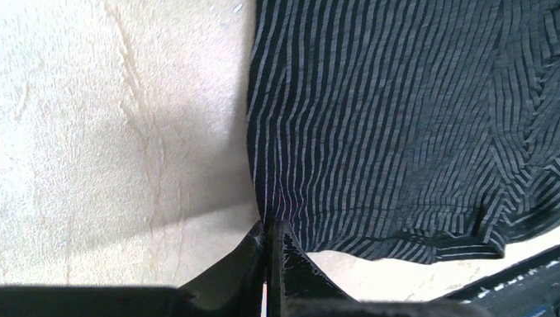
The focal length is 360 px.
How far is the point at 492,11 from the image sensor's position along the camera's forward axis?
173 millimetres

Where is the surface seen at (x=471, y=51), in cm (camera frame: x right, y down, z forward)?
(9.7, -5.4, 17.7)

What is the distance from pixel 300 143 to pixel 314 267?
0.260 ft

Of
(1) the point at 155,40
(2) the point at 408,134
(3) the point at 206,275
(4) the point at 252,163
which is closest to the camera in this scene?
(3) the point at 206,275

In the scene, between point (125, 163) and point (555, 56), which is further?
point (555, 56)

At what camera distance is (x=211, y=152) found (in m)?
0.150

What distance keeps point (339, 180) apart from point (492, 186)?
0.115 m

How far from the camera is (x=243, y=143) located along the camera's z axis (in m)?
0.153

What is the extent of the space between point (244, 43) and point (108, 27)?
0.047m

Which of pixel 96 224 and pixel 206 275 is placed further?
pixel 96 224

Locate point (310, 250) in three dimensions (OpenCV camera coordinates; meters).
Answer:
(0.016, 0.050, 0.192)

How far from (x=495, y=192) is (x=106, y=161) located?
0.227 m

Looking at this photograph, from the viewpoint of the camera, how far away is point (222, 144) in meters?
0.150

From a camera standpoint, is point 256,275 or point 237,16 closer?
point 256,275

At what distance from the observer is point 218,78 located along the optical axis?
13.9cm

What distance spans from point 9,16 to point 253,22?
76mm

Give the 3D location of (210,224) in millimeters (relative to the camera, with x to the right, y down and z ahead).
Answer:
(-32, 30, 163)

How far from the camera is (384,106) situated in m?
0.173

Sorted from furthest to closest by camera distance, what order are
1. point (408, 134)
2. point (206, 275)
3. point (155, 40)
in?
point (408, 134), point (155, 40), point (206, 275)

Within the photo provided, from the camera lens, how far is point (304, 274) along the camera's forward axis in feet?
0.288

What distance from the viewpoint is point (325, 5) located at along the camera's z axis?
0.142 meters

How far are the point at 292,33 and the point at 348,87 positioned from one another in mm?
38

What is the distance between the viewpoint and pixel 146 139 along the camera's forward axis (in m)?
0.138
